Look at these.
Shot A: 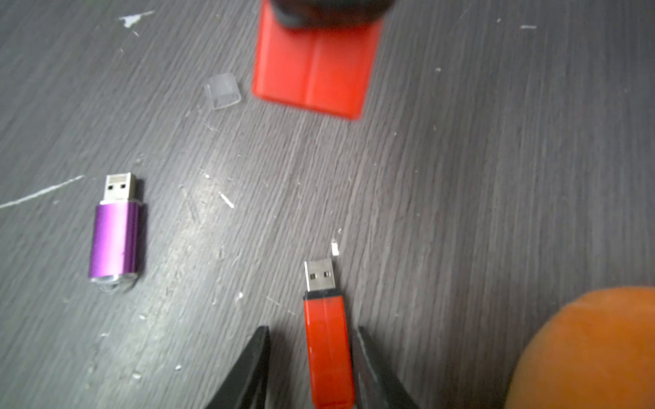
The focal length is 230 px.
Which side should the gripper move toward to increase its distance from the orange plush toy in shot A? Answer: left
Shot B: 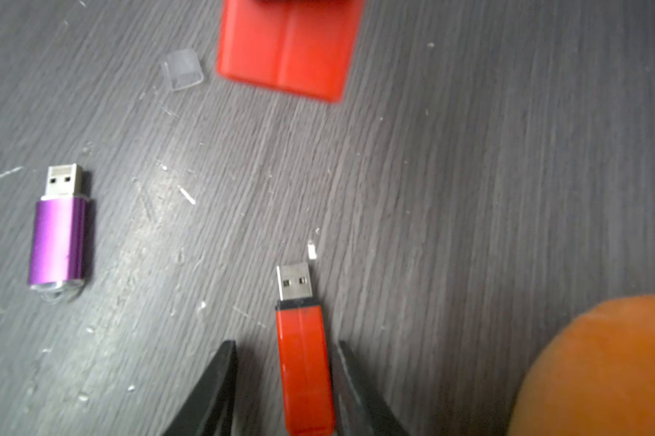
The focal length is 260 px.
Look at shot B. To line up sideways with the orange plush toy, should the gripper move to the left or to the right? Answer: right
